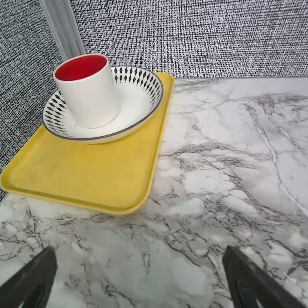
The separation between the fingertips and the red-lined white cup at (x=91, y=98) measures 0.204 meters.
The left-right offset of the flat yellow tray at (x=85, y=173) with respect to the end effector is 0.071 meters left.
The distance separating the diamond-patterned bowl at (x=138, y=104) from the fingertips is 0.251 meters.
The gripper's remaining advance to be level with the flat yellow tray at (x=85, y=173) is 0.139 meters.
